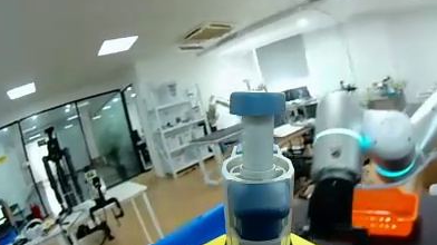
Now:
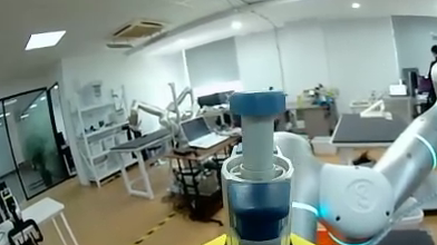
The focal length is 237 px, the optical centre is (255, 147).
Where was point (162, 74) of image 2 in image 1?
[235, 72]
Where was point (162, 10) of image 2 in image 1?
[228, 13]
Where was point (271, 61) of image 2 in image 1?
[339, 56]
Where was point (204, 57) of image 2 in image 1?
[274, 54]
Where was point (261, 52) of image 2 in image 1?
[328, 48]
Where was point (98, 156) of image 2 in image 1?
[175, 150]
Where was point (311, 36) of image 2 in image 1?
[375, 28]
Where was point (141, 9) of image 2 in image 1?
[207, 13]
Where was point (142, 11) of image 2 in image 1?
[209, 15]
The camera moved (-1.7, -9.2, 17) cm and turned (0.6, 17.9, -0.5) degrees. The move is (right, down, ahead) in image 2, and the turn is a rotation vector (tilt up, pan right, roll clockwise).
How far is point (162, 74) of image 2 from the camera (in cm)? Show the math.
In image 1: (235, 72)
Lens distortion: too large to triangulate
Depth ≈ 564.8 cm
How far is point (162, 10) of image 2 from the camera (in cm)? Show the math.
In image 1: (228, 13)
Lens distortion: too large to triangulate
Depth ≈ 293.1 cm
